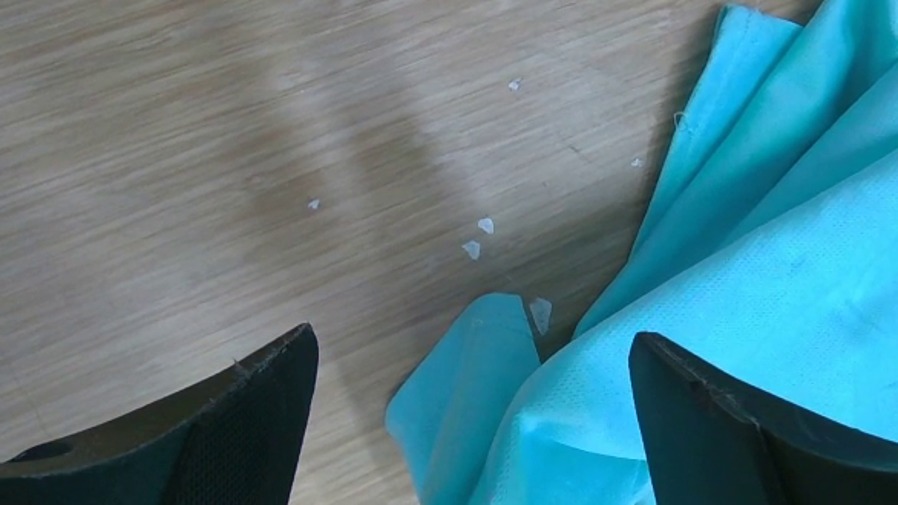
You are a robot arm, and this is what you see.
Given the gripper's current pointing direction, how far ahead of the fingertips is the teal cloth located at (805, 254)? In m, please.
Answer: It's 0.047m.
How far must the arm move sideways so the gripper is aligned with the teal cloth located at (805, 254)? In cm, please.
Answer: I'd say 10.7cm right.
